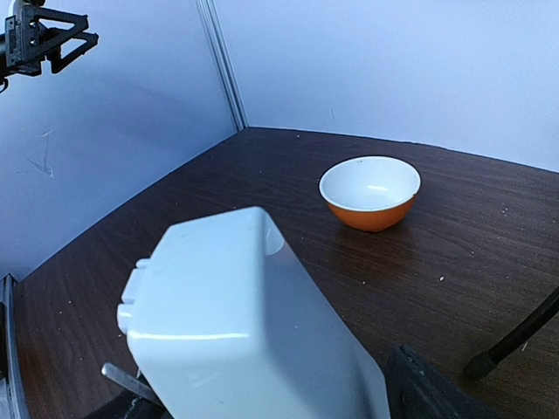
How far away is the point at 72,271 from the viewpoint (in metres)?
0.407

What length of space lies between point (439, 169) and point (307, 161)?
0.752 ft

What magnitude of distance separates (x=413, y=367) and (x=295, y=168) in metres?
0.460

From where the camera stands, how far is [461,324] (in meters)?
0.212

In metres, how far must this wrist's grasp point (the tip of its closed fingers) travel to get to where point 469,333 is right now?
0.199

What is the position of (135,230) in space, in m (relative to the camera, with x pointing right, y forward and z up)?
(-0.254, 0.467, -0.039)

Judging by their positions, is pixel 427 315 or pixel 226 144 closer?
pixel 427 315

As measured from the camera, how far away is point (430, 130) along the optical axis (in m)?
0.475

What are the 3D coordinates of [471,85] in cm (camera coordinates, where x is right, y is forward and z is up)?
(30.1, 38.2, 19.5)

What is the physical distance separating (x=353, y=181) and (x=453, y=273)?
0.172m

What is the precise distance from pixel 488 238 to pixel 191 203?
449 millimetres

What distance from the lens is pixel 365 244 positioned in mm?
325

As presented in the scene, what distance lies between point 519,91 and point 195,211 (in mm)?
555

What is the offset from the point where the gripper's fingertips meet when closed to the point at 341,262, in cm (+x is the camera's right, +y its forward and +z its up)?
(6.1, 21.9, -0.4)

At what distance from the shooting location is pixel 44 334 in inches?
11.56

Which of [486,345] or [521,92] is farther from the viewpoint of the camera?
[521,92]

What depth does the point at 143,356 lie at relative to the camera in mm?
43

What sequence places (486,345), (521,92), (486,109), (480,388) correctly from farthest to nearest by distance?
(486,109) > (521,92) > (486,345) > (480,388)

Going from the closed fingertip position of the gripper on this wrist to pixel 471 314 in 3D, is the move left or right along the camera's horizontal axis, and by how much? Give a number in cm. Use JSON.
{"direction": "right", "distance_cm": 16.6}

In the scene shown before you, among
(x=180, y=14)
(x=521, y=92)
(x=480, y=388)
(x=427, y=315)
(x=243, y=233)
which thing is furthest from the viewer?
(x=180, y=14)

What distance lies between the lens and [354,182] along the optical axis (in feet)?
1.221

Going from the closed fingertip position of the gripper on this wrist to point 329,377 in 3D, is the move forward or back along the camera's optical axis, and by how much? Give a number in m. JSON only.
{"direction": "back", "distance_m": 0.030}

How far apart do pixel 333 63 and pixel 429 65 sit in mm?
194

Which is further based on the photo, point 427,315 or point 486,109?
point 486,109

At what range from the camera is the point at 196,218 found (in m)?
0.454

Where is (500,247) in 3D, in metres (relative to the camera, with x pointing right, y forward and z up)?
(0.238, 0.263, -0.044)

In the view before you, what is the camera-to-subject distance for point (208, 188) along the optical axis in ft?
1.737
